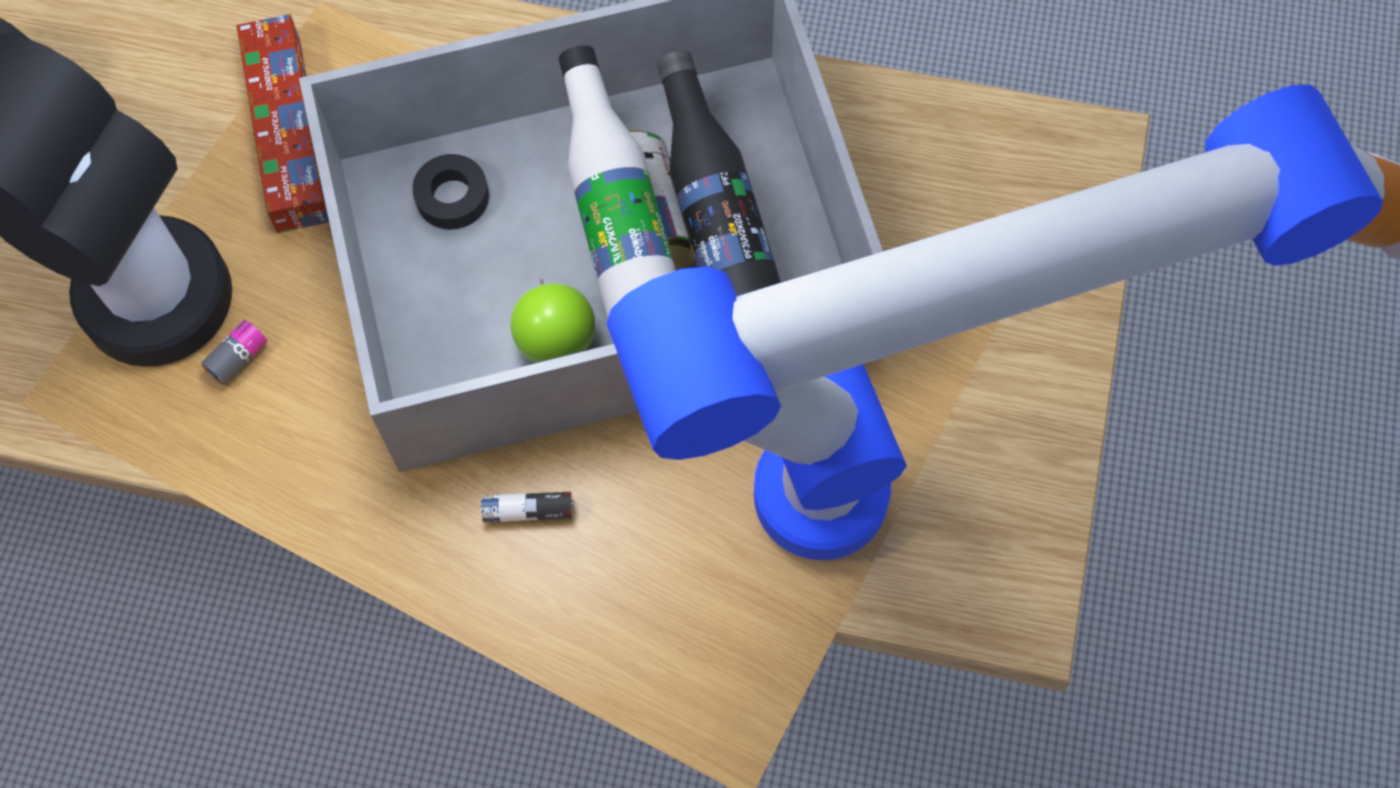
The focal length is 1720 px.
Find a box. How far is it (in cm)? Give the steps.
Pixel: (281, 123)
Edges: (253, 128), (307, 119)
Apparent size = √((307 − 253)² + (128 − 119)²) = 55 px
Real size ≈ 4.6 cm
Depth = focal length × real size / apparent size = 1720 × 4.6 / 55 = 143.9 cm
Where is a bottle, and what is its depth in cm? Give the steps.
Pixel: (713, 184)
Edges: (673, 184), (743, 162)
Apparent size = √((743 − 673)² + (184 − 162)²) = 73 px
Real size ≈ 5.7 cm
Depth = focal length × real size / apparent size = 1720 × 5.7 / 73 = 134.3 cm
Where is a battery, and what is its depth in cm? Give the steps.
Pixel: (527, 506)
Edges: (481, 508), (573, 504)
Apparent size = √((573 − 481)² + (508 − 504)²) = 92 px
Real size ≈ 7.1 cm
Depth = focal length × real size / apparent size = 1720 × 7.1 / 92 = 132.7 cm
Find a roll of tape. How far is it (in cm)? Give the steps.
Pixel: (441, 175)
Edges: (416, 203), (485, 180)
Apparent size = √((485 − 416)² + (203 − 180)²) = 73 px
Real size ≈ 6.0 cm
Depth = focal length × real size / apparent size = 1720 × 6.0 / 73 = 141.4 cm
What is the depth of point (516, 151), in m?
1.474
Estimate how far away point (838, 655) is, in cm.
202.5
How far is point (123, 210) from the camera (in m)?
1.236
